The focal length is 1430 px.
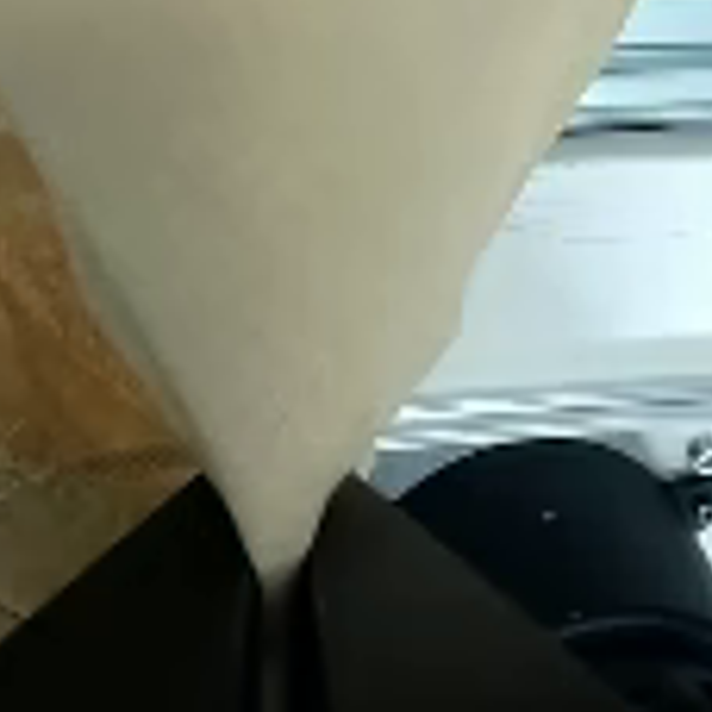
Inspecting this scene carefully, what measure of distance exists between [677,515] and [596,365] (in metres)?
0.052

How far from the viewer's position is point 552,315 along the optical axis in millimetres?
411

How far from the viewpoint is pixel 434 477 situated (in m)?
0.424

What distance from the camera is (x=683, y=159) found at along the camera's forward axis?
39.3 cm

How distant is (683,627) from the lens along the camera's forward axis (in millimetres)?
367

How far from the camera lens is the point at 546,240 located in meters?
0.398

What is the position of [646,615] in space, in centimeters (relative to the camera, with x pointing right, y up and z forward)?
(7.3, -6.5, 36.7)

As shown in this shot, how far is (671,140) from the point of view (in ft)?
1.284

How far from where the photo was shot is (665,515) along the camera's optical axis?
0.421m

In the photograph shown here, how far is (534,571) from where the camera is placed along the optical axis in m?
0.382

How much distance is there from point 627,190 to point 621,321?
0.135ft

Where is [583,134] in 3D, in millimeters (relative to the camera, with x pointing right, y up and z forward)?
(61, 60, 388)

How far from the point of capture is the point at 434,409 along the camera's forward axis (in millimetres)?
419

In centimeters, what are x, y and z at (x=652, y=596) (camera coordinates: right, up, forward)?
(7.6, -6.2, 37.6)

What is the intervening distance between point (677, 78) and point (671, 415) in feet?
0.340

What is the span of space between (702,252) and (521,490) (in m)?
0.084
